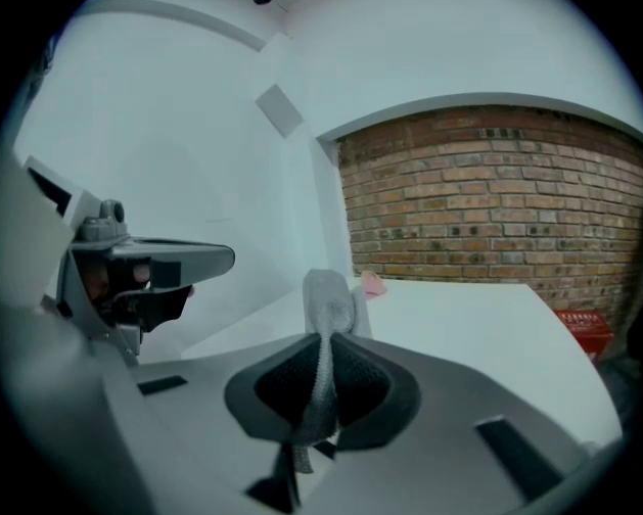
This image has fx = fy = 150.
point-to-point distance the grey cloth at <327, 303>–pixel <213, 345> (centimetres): 37.2
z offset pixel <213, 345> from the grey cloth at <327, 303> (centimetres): 18.5
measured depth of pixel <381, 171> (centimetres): 62.8
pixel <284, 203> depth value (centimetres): 67.1
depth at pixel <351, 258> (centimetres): 83.1
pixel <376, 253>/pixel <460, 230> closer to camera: pixel <460, 230>
